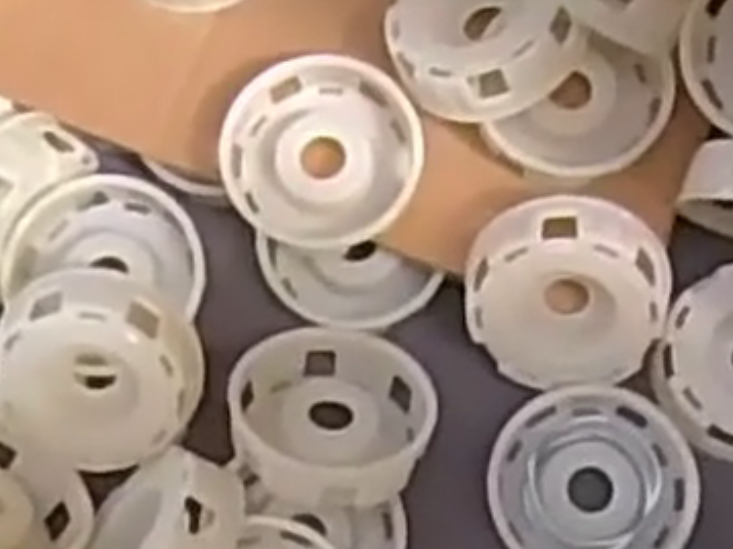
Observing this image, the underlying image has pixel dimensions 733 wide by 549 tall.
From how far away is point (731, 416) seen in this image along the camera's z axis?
1.499 feet

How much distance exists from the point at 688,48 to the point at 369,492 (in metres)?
0.164

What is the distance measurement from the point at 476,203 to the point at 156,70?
0.118 metres

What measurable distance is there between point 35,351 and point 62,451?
0.033 meters

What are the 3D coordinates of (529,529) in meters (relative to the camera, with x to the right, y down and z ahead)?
(0.050, 0.078, 0.457)

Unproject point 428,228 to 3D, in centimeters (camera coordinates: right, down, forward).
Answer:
(2.0, -1.4, 47.3)

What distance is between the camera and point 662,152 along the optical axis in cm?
46.9

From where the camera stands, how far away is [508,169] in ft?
1.548

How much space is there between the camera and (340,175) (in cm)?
47.1

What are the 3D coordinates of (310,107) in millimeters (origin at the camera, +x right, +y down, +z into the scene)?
(-18, -54, 483)

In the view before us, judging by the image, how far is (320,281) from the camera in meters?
0.492

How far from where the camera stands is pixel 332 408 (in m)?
0.458

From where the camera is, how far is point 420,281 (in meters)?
0.479

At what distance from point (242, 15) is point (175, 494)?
16.7 cm

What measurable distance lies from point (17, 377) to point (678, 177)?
211 mm

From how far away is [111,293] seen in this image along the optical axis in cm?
43.8

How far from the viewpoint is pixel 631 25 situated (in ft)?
1.468

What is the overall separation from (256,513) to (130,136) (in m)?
0.133
